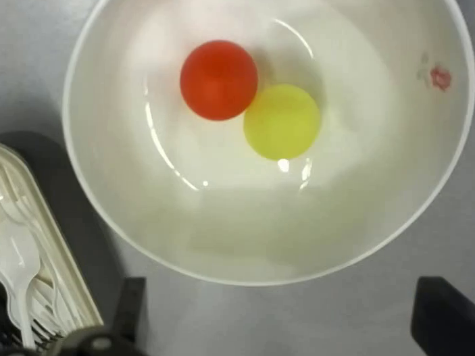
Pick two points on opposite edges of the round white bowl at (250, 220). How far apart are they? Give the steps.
Real size ≈ 18.1 cm
Edge pixels: (65, 135), (466, 135)
Size in the image = 466 - 65 = 401 px
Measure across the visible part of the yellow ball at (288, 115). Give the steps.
Real size ≈ 3.9 cm
Edge pixels: (254, 149), (309, 95)
Size in the image = √((309 - 254)² + (149 - 95)²) = 77 px
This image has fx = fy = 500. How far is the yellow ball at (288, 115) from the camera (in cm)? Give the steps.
Distance from the camera = focal length × real size / size in the image = 500 × 3.9 / 77 = 25.3 cm
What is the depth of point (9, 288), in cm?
37.6
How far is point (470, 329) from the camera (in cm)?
12.7
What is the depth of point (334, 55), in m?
0.263
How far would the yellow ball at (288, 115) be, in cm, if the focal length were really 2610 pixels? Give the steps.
Distance from the camera = focal length × real size / size in the image = 2610 × 3.9 / 77 = 132.2 cm
